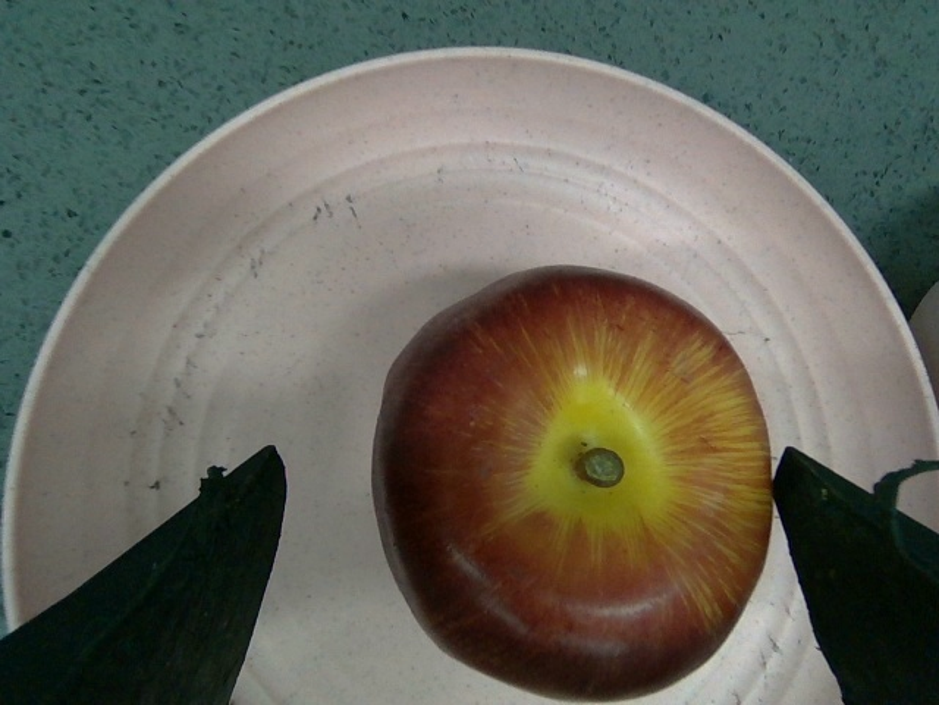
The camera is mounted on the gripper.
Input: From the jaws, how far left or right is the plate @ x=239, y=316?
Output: 7.2 centimetres left
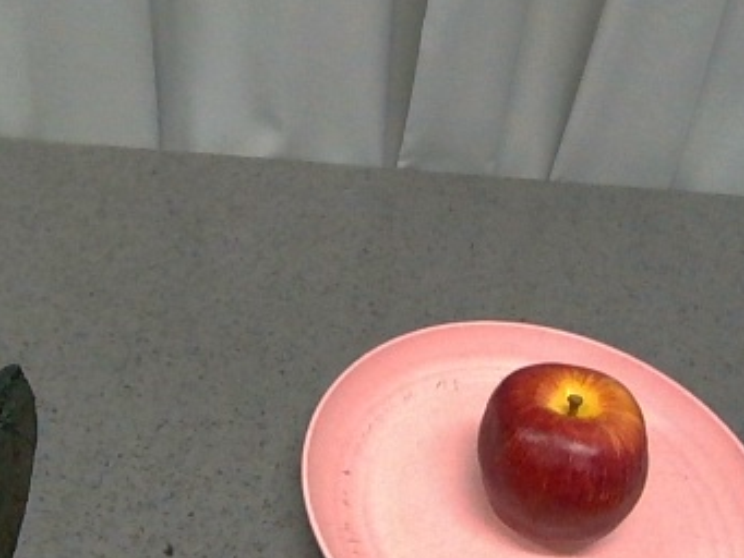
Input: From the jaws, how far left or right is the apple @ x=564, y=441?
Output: 10.1 centimetres right
